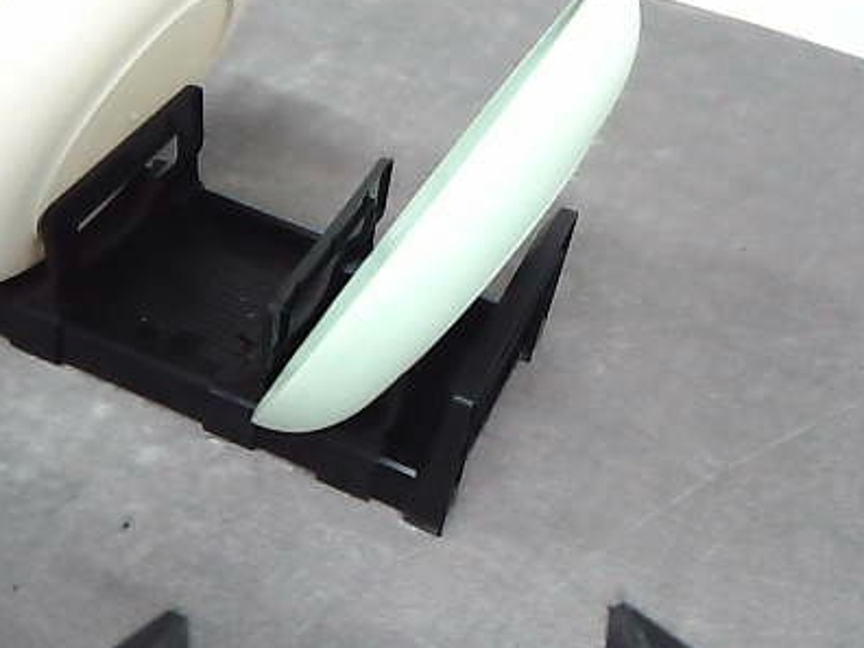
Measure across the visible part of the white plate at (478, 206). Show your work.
Actual span ≈ 16.3 cm
Edge pixels: (301, 430), (638, 4)
Span in pixels = √((638 - 301)² + (430 - 4)²) = 543 px
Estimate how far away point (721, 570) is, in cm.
38.8
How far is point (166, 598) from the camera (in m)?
0.351
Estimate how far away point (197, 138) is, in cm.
44.5
